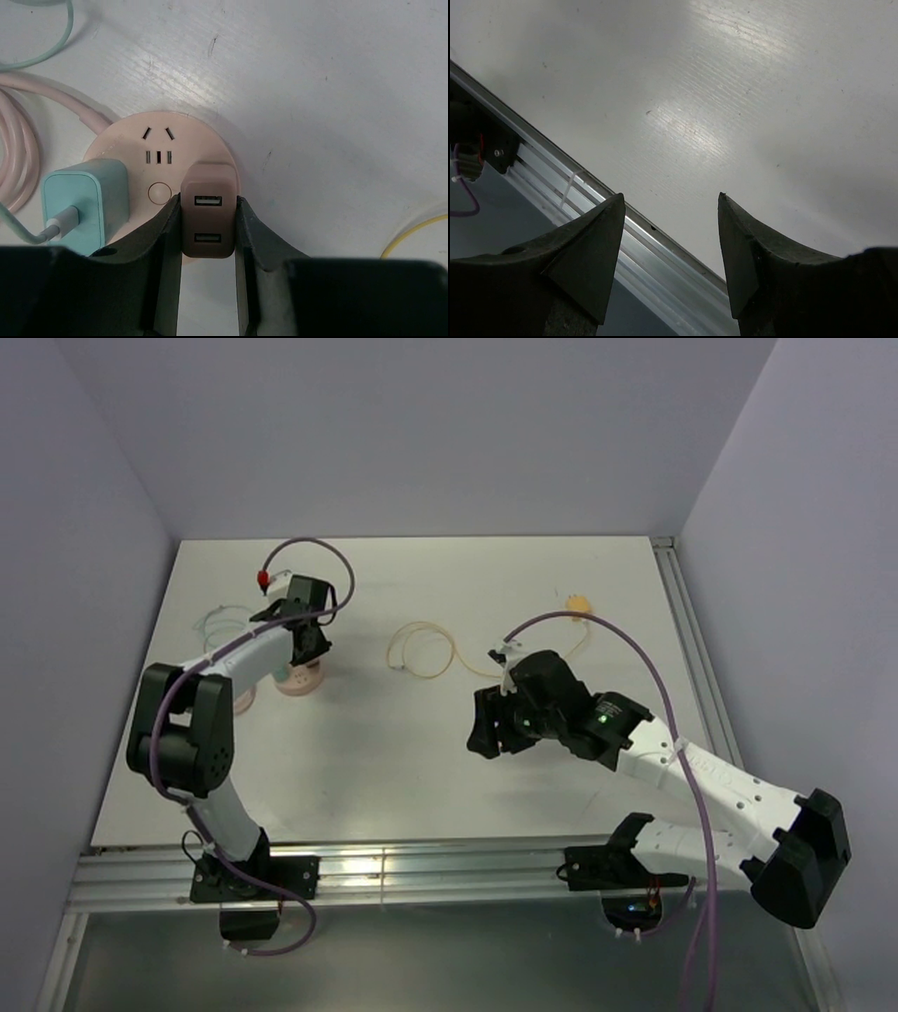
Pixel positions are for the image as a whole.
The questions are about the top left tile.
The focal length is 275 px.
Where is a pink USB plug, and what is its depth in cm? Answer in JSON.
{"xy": [208, 218], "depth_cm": 12.4}
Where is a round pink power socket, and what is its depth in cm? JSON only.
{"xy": [164, 140], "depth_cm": 17.6}
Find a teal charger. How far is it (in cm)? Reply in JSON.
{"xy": [88, 203], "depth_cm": 13.9}
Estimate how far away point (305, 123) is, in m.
0.193
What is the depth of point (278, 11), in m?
0.179
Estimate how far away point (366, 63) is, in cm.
18.7
